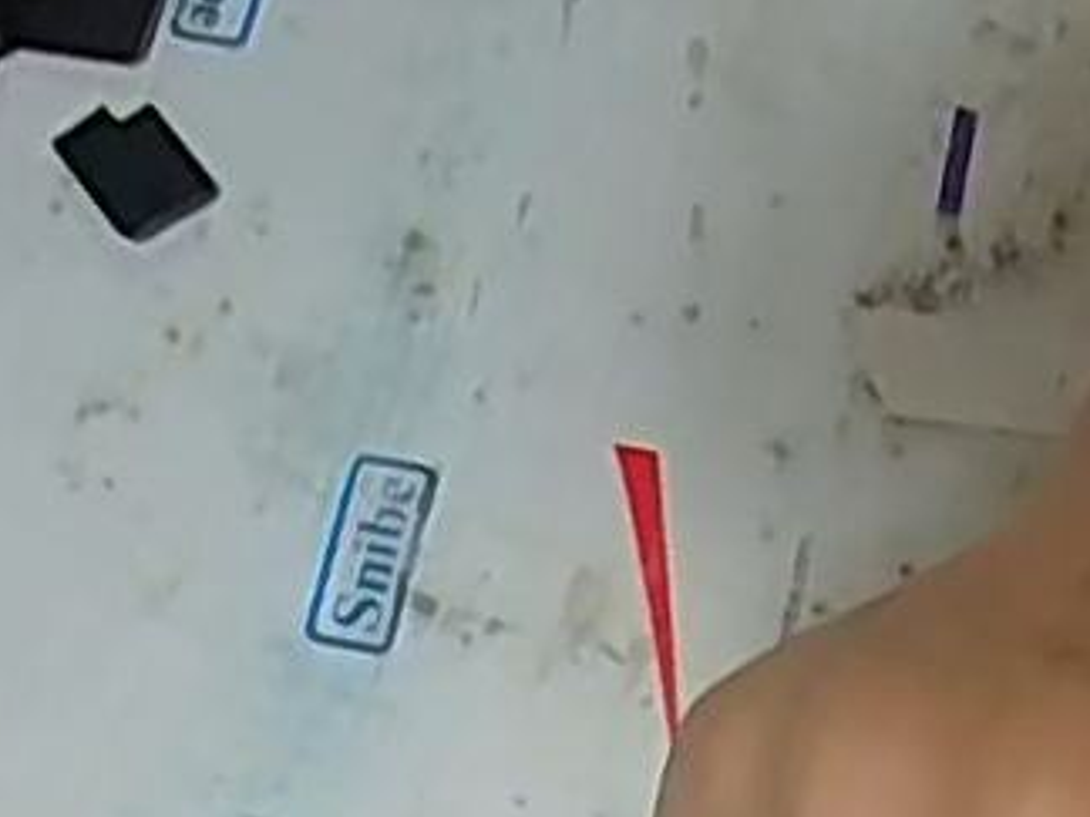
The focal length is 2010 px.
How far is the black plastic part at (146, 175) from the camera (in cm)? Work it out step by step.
Opposite edges: (91, 111), (180, 224)
Physical size ≈ 2.5 cm
Size in pixels = √((180 - 91)² + (224 - 111)²) = 144 px
Depth = focal length · physical size / size in pixels = 2010 · 2.5 / 144 = 34.9 cm
